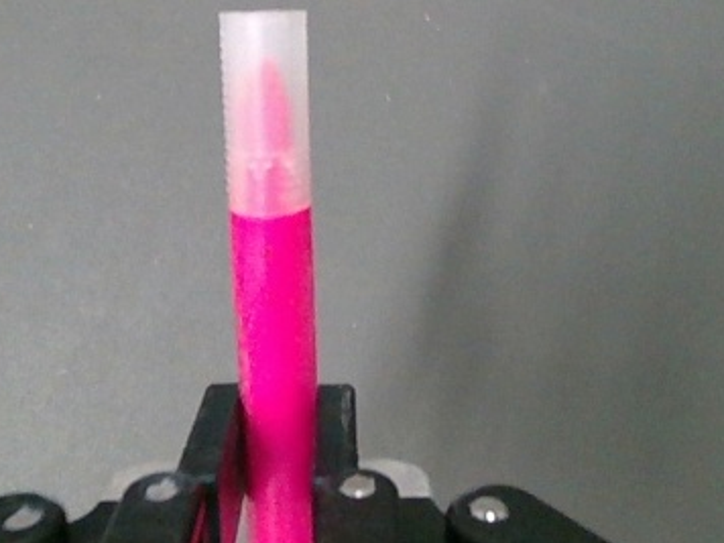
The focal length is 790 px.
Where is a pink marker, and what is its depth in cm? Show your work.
Pixel: (271, 306)
Endpoints: (237, 331), (316, 328)
Span in pixels = √((316 − 237)² + (331 − 328)²) = 79 px
Actual span ≈ 1.4 cm
Distance from the camera = focal length × actual span ÷ span in pixels = 790 × 1.4 ÷ 79 = 14.0 cm
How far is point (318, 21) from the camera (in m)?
0.42
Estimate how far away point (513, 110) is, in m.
0.41
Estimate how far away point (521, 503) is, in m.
0.11
